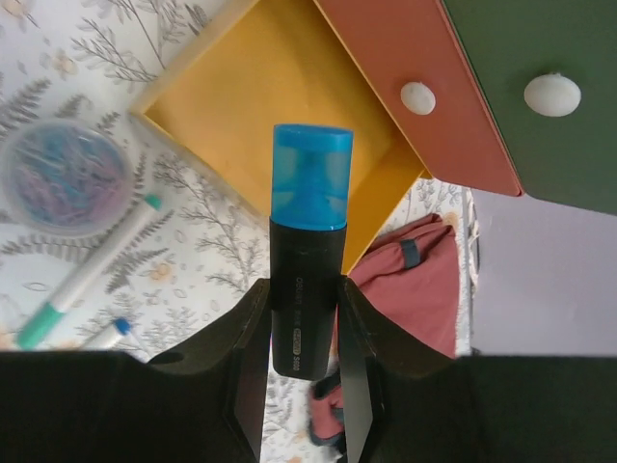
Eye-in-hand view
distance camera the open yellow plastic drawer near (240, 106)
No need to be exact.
27 cm
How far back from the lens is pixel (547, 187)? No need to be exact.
22 cm
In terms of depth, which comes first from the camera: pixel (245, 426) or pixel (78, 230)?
Pixel (245, 426)
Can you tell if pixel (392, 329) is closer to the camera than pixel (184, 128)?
Yep
